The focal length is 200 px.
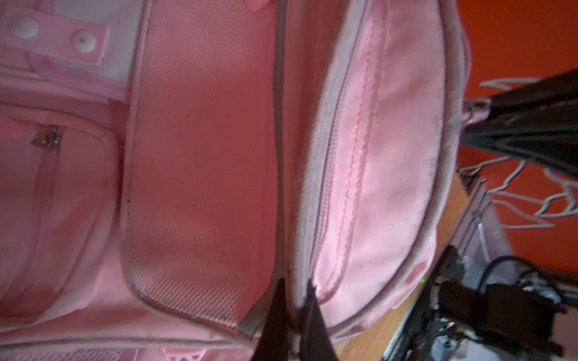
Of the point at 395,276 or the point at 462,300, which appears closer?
the point at 395,276

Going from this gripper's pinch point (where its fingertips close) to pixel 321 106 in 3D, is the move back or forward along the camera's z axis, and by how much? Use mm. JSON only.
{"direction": "back", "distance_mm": 29}

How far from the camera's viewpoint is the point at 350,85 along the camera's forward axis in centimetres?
7.0

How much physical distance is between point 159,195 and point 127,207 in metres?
0.019

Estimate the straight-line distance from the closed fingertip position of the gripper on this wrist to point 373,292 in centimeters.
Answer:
4.2

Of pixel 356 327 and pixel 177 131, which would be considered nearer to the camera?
pixel 356 327

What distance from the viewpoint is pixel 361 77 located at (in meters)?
0.071

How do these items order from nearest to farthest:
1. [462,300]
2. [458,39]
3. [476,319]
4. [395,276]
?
[458,39] < [395,276] < [476,319] < [462,300]

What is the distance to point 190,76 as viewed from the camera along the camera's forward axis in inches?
5.06

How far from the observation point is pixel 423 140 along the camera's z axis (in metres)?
0.075

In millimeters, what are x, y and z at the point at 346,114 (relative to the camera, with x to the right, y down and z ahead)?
(19, -20, 73)

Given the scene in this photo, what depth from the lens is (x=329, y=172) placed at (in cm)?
7.4

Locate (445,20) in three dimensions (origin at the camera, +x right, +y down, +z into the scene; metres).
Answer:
(0.051, -0.048, 0.067)

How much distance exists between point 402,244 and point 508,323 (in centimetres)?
34.9

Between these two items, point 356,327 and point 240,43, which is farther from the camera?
point 240,43

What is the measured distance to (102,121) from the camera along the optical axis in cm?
12.8

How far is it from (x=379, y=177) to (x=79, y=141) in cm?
17.1

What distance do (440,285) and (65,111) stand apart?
530 mm

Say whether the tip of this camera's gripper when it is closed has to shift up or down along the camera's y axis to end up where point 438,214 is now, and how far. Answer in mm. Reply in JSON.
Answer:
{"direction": "up", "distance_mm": 36}

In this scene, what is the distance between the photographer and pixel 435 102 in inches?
2.84

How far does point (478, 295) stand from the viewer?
0.328 meters

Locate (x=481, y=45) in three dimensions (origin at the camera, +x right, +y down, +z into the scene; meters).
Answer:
(0.363, -0.231, 0.389)

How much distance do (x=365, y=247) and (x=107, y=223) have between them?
0.484 feet

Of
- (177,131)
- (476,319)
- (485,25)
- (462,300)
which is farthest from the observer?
(485,25)

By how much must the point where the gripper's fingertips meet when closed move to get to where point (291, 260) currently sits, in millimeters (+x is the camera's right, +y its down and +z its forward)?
(0, -21, -20)

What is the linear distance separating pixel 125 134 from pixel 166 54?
0.054m

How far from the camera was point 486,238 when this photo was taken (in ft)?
1.608
